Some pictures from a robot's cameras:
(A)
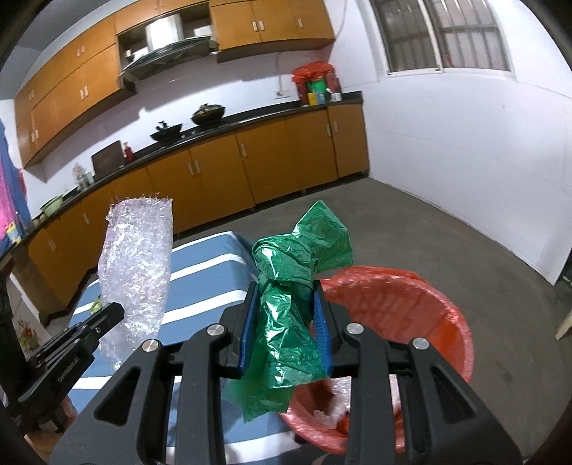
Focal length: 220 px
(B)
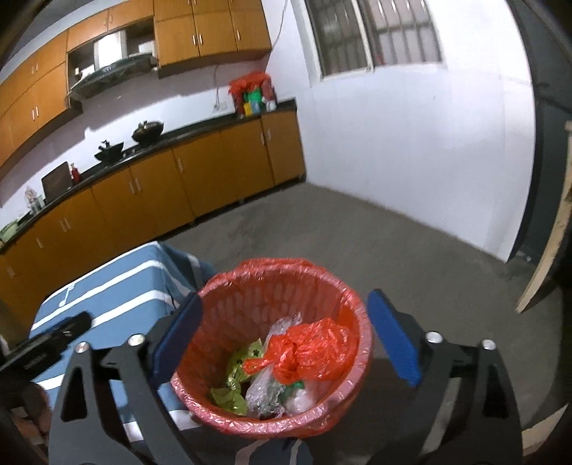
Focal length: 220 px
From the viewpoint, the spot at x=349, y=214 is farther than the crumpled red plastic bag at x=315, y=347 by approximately 1.249 metres.
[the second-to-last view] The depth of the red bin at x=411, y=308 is 0.301 metres.
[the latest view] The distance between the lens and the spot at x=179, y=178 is 1.554 metres.
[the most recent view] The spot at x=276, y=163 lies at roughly 1.960 metres from the camera.
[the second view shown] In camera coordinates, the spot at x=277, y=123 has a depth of 1.810 metres.
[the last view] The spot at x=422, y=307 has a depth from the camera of 0.736 metres.
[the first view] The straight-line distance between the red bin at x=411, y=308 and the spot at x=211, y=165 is 1.608 metres.
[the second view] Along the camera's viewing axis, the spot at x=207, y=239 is 1.557 metres out.
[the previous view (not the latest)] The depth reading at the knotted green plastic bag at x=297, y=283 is 0.109 metres.
